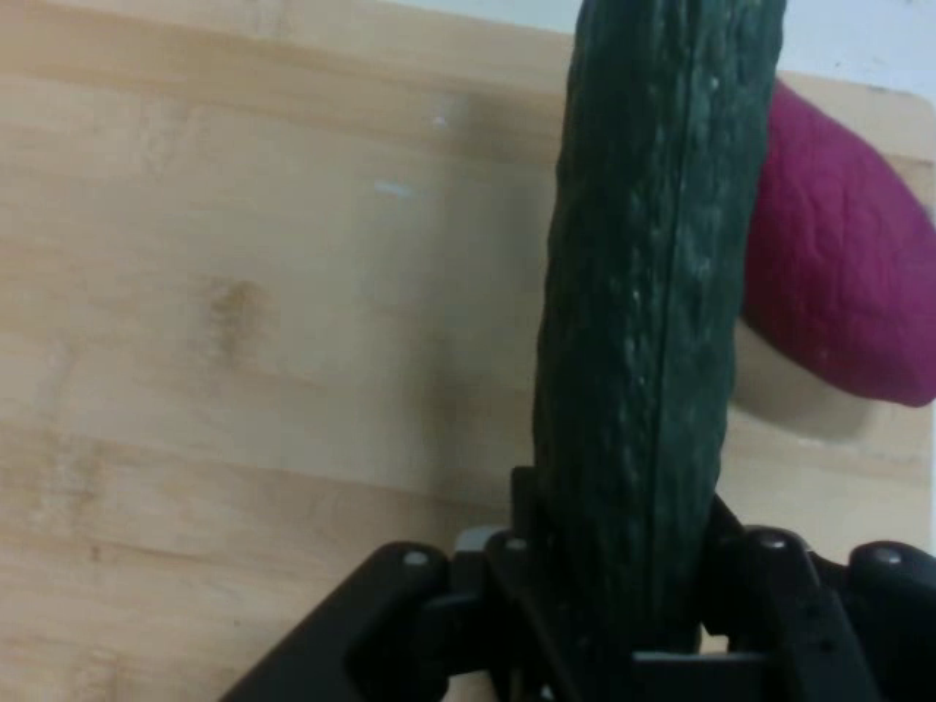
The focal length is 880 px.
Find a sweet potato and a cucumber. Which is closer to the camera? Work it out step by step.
Sweet potato: pixel (848, 277), depth ≈ 19.3 cm
Cucumber: pixel (651, 321), depth ≈ 13.3 cm
Depths: 13.3 < 19.3
Closer: cucumber
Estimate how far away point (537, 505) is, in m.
0.15
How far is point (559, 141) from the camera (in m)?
0.25
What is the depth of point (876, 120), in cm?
25.4
